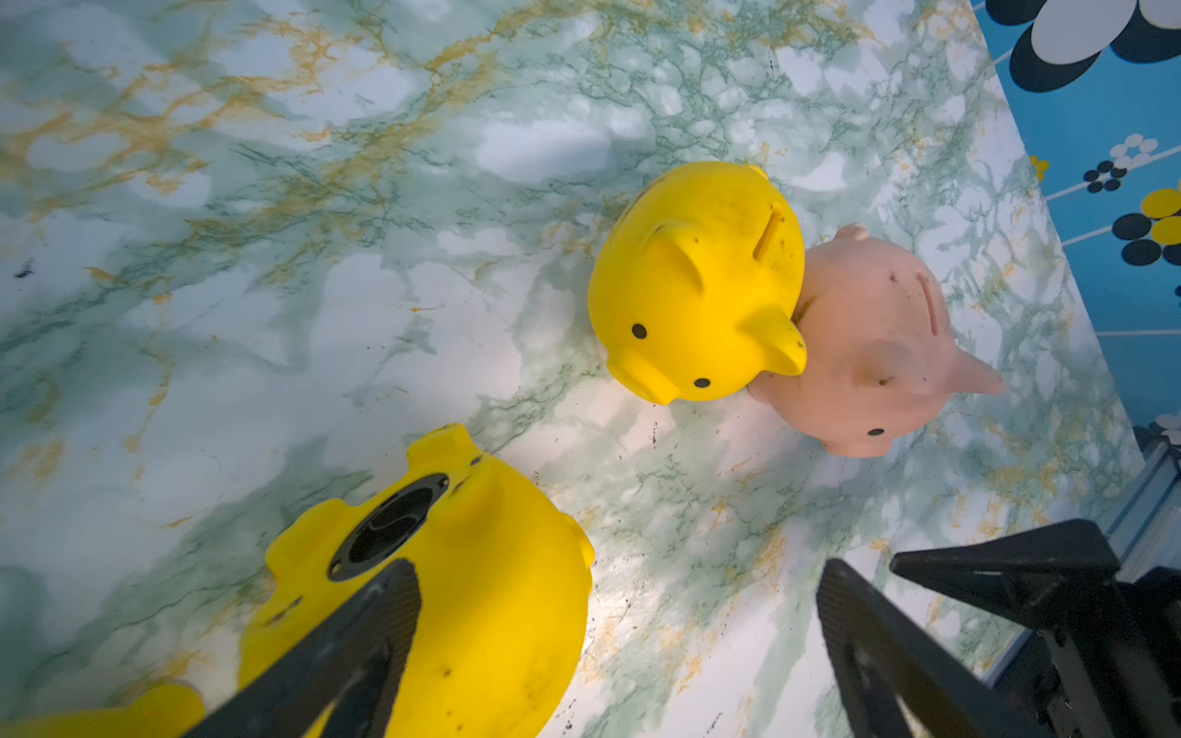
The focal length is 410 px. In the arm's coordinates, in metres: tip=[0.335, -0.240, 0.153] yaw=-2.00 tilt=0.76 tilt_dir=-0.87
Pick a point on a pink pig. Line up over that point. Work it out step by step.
Pink pig: at (882, 345)
Spot straight below the gripper: (558, 538)
Offset right in the image ≈ 0.155 m
Offset up in the image ≈ 0.071 m
Image right, in the arm's axes = (cos(yaw), sin(yaw)) = (cos(-2.00), sin(-2.00)) = (-0.416, -0.909)
Image up, in the arm's axes = (-sin(yaw), cos(yaw)) = (0.909, -0.416)
Move = offset right * image right + offset up * image up = 0.155 * (-0.416, -0.909) + 0.071 * (0.909, -0.416) = (0.000, -0.170) m
New position = tip + move = (0.335, -0.240) + (0.000, -0.170) = (0.335, -0.410) m
Length of the move = sqrt(0.000^2 + (-0.170)^2) = 0.170 m
Lined up before the move (within 0.02 m)? 0.170 >= 0.02, so no
